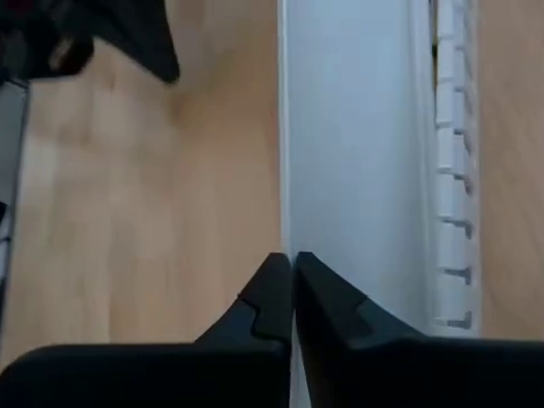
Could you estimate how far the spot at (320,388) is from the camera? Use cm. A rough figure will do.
8 centimetres
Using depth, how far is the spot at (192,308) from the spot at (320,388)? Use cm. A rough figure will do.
17 centimetres
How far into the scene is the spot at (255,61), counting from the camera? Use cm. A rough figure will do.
24 centimetres
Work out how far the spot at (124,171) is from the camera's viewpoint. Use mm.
314 millimetres
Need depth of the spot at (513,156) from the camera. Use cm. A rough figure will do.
14 centimetres
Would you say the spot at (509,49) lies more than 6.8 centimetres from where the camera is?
Yes
